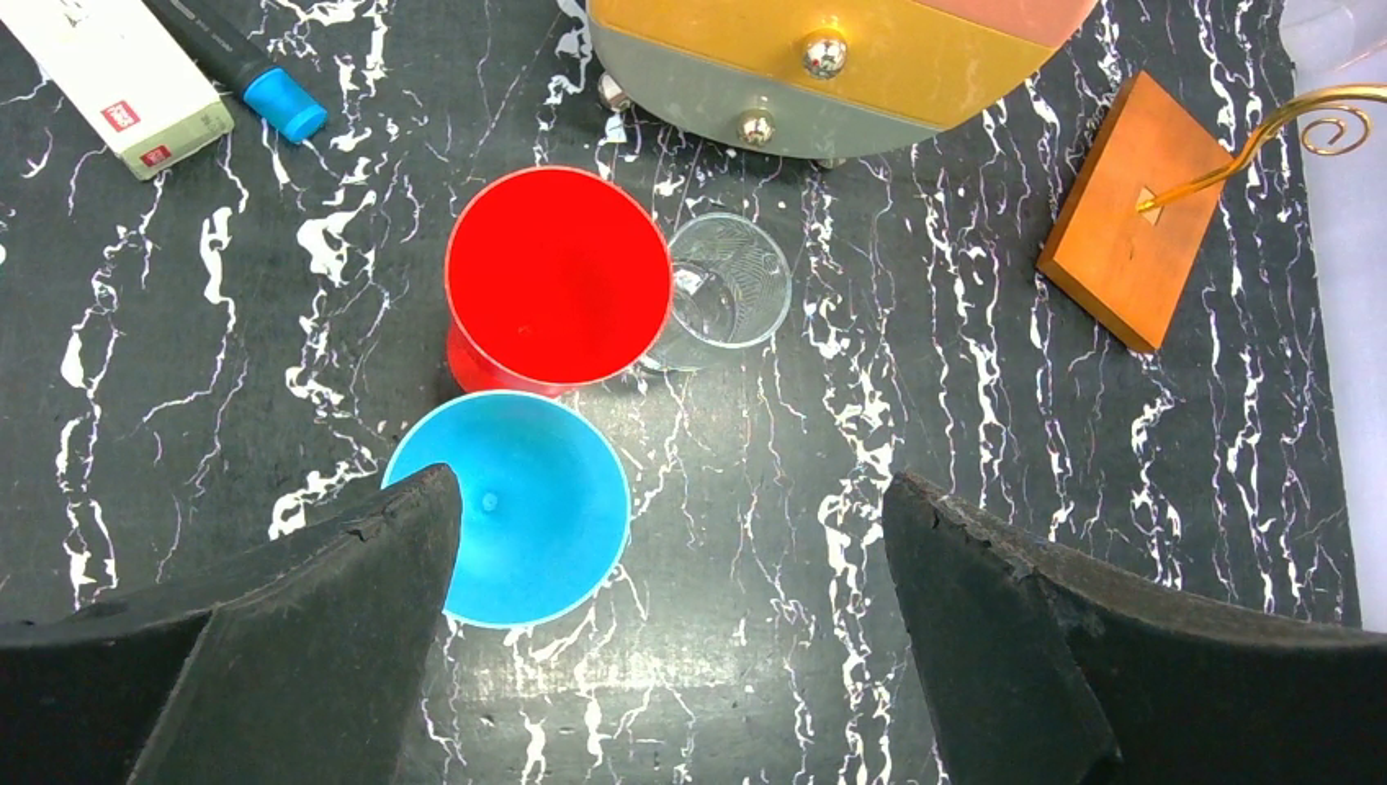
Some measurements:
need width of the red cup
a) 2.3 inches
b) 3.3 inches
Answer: b
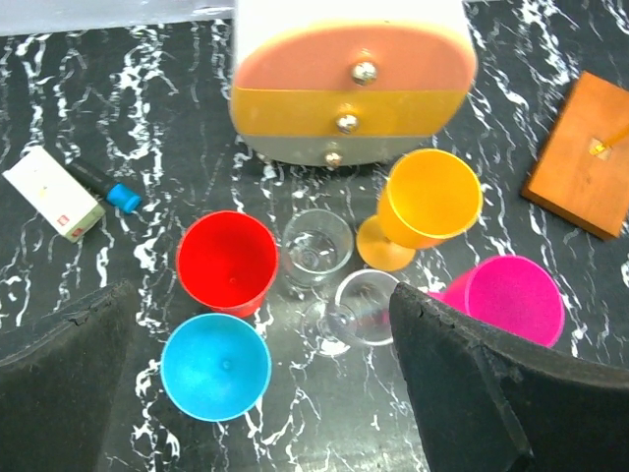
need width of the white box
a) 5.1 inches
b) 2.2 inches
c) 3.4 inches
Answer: b
